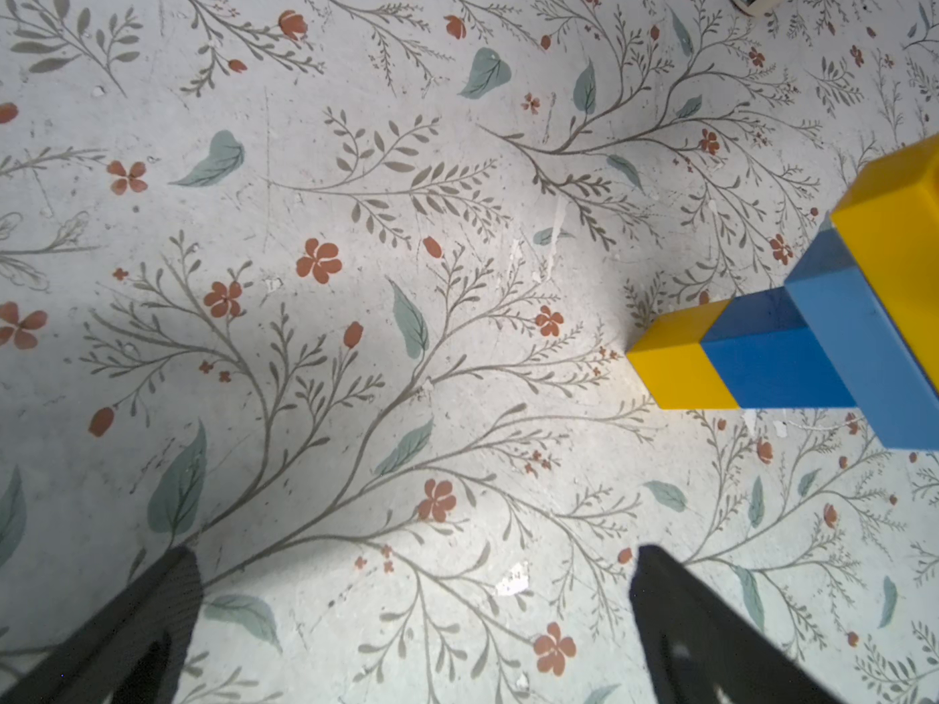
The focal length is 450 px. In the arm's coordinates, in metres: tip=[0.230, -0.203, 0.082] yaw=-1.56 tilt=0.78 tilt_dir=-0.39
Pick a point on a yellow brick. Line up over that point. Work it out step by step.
Yellow brick: pixel (669, 359)
Where the gripper would land: (340, 512)
Gap right in the picture ≈ 0.140 m
Gap up in the picture ≈ 0.054 m
Picture right, in the arm's axes = (cos(yaw), sin(yaw)) = (cos(-1.56), sin(-1.56)) = (0.011, -1.000)
Picture up, in the arm's axes = (-sin(yaw), cos(yaw)) = (1.000, 0.011)
Move = gap right × picture right + gap up × picture up = 0.140 × (0.011, -1.000) + 0.054 × (1.000, 0.011) = (0.056, -0.139) m
Goal = tip + move = (0.230, -0.203) + (0.056, -0.139) = (0.286, -0.342) m
Distance to move = √(0.056² + (-0.139)²) = 0.150 m
Lined up to begin with (within 0.02 m)? 0.150 ≥ 0.02, so no
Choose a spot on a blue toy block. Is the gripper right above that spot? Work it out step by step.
Blue toy block: pixel (834, 298)
Where the gripper would land: (340, 512)
Gap right in the picture ≈ 0.130 m
Gap up in the picture ≈ 0.063 m
Picture right, in the arm's axes = (cos(yaw), sin(yaw)) = (cos(-1.56), sin(-1.56)) = (0.011, -1.000)
Picture up, in the arm's axes = (-sin(yaw), cos(yaw)) = (1.000, 0.011)
Move = gap right × picture right + gap up × picture up = 0.130 × (0.011, -1.000) + 0.063 × (1.000, 0.011) = (0.064, -0.129) m
Goal = tip + move = (0.230, -0.203) + (0.064, -0.129) = (0.294, -0.332) m
Distance to move = √(0.064² + (-0.129)²) = 0.144 m
Lined up (within 0.02 m)? 0.144 ≥ 0.02, so no
